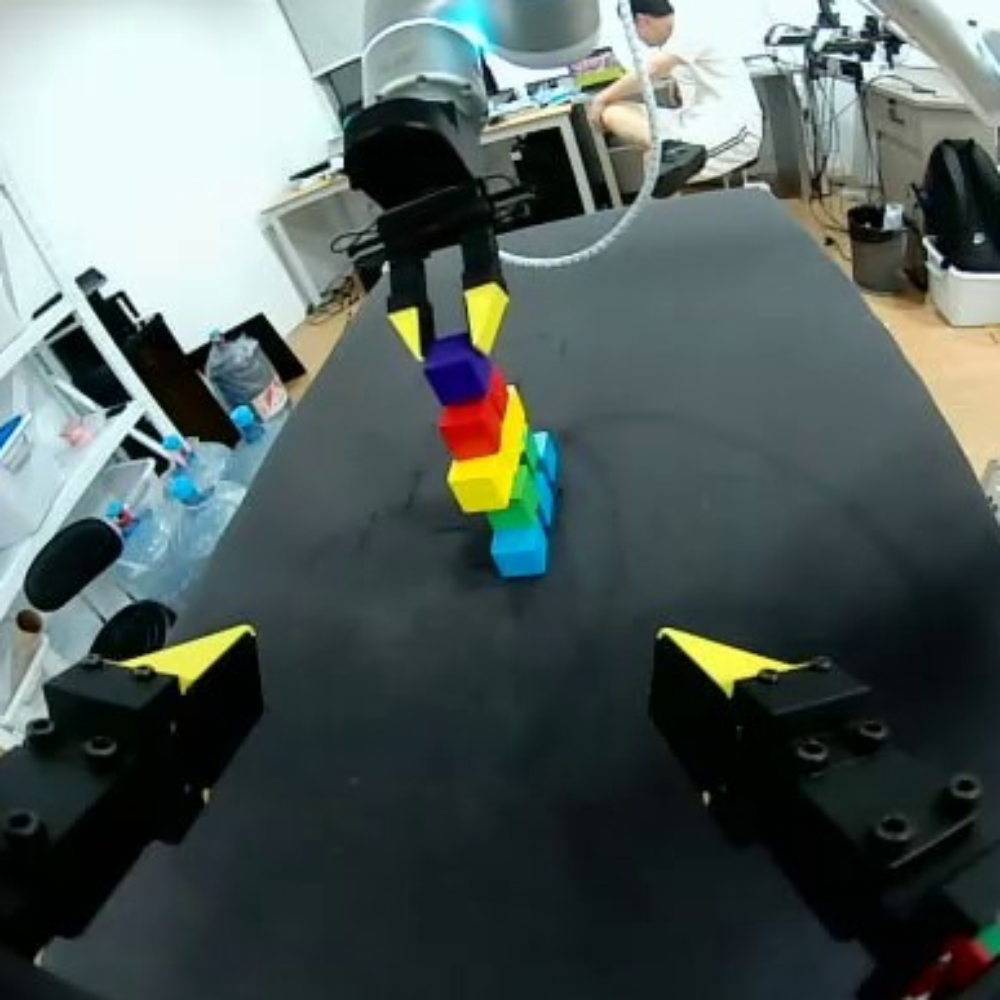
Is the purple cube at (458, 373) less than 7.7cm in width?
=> Yes
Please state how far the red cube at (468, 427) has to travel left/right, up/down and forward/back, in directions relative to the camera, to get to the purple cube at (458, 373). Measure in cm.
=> left by 0.6, up by 3.1 and back by 1.0
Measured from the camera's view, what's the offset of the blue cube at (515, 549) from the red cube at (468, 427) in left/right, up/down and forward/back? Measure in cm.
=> right by 3.2, down by 7.9 and forward by 2.6
